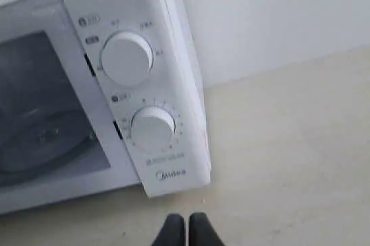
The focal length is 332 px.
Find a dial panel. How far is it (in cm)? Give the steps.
Location: (146, 122)
Endpoints: (107, 102), (187, 69)
Size in the image = sqrt((187 - 107)**2 + (102 - 69)**2) = 87 px
Physical size ~ 8.7 cm
Depth = focal length * physical size / size in the image = 332 * 8.7 / 87 = 33.2 cm
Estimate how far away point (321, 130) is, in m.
0.45
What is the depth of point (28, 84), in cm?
61.6
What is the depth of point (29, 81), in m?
0.61
